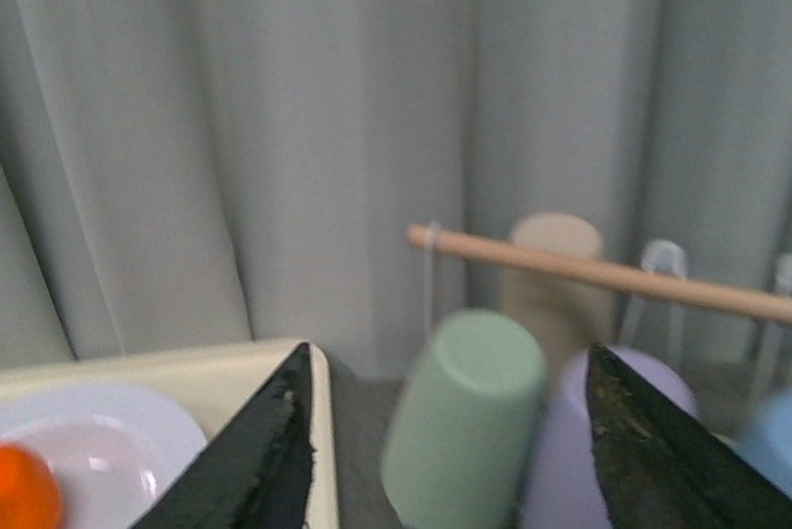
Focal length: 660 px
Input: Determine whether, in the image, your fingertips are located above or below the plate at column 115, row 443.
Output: The fingertips appear above the plate at column 115, row 443 in the image.
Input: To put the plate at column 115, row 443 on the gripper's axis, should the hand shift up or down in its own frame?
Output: Move down.
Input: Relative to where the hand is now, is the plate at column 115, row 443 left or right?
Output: Left, no doubt.
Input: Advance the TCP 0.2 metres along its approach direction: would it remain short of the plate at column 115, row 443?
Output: Yes.
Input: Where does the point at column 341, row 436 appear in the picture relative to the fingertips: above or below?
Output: In the picture, the point at column 341, row 436 is below the fingertips.
